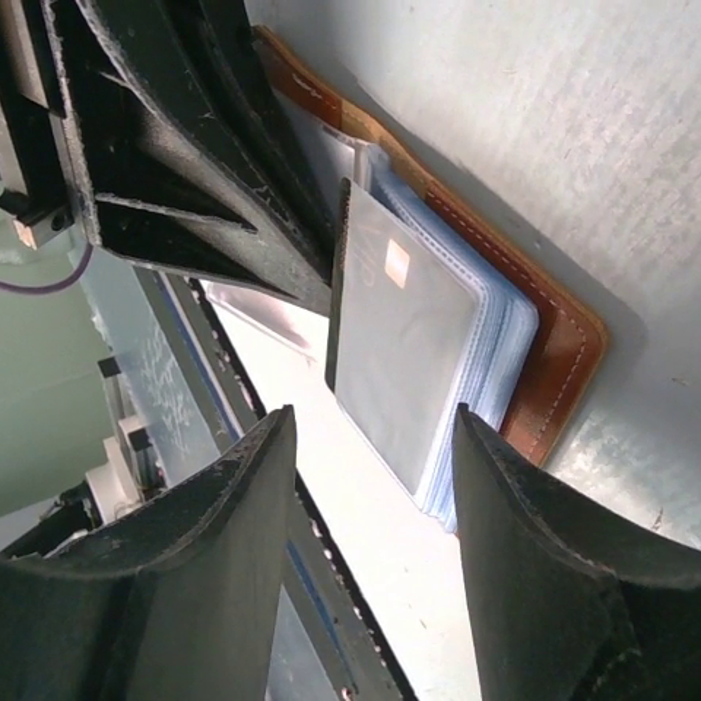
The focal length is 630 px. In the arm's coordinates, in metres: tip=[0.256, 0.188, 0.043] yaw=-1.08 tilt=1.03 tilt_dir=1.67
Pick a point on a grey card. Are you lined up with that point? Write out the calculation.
Grey card: pixel (405, 323)
Going straight down, the gripper lands at: (443, 392)
Error right in the image ≈ -0.016 m
Error up in the image ≈ 0.013 m
Image right, in the arm's axes = (cos(yaw), sin(yaw)) = (cos(-1.08), sin(-1.08)) = (0.471, -0.882)
Image up, in the arm's axes = (-sin(yaw), cos(yaw)) = (0.882, 0.471)
Move = error right × image right + error up × image up = -0.016 × (0.471, -0.882) + 0.013 × (0.882, 0.471) = (0.004, 0.020) m
Goal = tip + move = (0.256, 0.188) + (0.004, 0.020) = (0.260, 0.208) m
Length of the move = √(0.004² + 0.020²) = 0.02040 m
Lined up (within 0.02 m)? 0.02040 ≥ 0.02, so no
